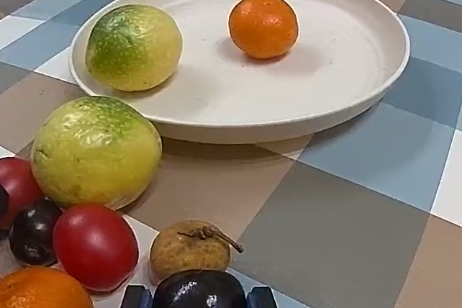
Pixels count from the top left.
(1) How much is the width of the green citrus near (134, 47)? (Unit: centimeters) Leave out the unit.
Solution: 5.1
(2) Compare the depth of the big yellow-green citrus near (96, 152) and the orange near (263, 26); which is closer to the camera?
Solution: big yellow-green citrus
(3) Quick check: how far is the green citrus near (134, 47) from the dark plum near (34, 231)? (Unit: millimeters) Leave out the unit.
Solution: 106
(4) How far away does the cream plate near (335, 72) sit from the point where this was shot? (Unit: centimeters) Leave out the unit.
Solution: 23.8
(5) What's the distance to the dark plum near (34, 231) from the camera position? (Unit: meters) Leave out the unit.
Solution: 0.159
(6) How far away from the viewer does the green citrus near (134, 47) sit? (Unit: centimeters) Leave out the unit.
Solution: 21.0
